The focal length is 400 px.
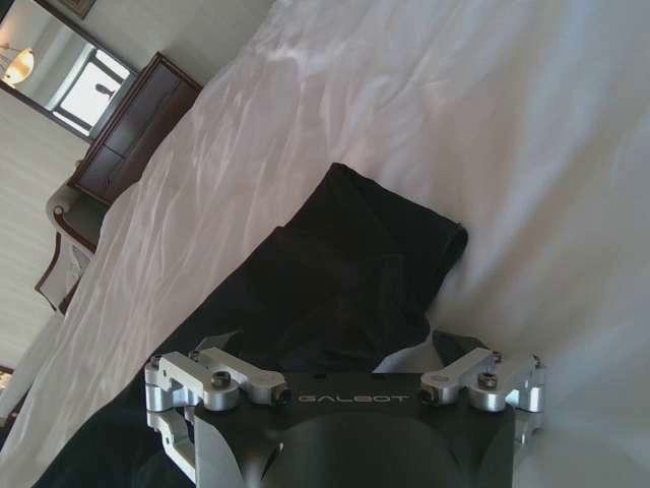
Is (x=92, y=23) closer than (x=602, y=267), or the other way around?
(x=602, y=267)

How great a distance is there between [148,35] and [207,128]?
2.677 m

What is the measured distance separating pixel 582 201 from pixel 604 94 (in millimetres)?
62

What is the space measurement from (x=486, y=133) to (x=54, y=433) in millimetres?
674

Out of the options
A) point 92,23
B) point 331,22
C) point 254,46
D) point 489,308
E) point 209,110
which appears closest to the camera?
point 489,308

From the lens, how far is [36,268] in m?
3.482

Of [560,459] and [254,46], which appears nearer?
[560,459]

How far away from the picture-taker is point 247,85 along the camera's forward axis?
34.53 inches

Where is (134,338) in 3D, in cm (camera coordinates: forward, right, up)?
(48.1, -22.5, -11.0)

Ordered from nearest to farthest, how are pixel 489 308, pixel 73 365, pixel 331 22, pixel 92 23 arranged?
pixel 489 308 < pixel 331 22 < pixel 73 365 < pixel 92 23

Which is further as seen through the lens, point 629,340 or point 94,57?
point 94,57

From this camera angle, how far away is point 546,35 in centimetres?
24.6

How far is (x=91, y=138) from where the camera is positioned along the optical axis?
3143 mm

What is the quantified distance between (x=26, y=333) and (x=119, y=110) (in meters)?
2.393

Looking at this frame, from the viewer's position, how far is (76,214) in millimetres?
2880

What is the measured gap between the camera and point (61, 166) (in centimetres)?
321.7

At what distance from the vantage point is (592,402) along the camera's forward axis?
0.481 ft

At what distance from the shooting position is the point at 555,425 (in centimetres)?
15.2

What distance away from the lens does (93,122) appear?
3.133 meters

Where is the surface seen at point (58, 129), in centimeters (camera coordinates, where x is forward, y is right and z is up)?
(310.1, -205.1, 92.2)

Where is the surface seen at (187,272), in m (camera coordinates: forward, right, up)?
(0.478, -0.159, -0.031)

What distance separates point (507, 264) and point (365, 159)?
17.2 centimetres

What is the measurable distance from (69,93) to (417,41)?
345.6cm
